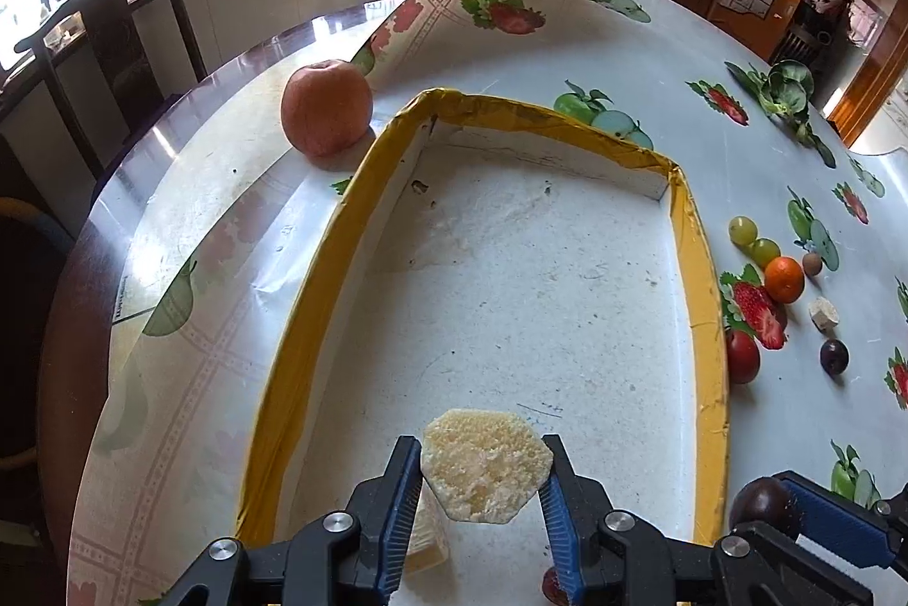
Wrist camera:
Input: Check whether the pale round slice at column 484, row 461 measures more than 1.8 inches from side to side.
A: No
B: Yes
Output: A
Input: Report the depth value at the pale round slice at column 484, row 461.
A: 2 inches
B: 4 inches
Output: B
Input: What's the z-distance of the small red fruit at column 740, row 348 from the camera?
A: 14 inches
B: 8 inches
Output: B
